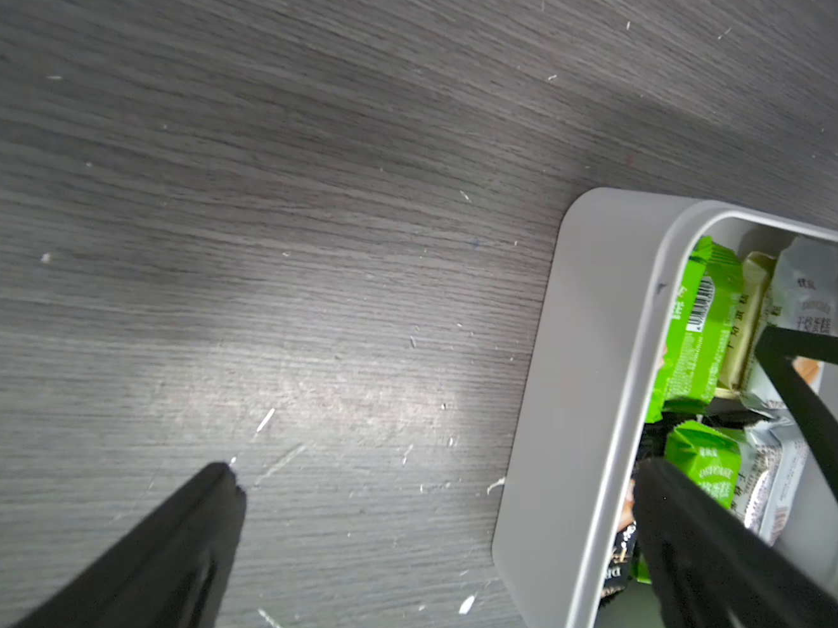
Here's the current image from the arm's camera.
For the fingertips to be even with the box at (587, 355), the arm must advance 6.5 centimeters.
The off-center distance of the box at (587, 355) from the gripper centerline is 6.2 centimeters right.
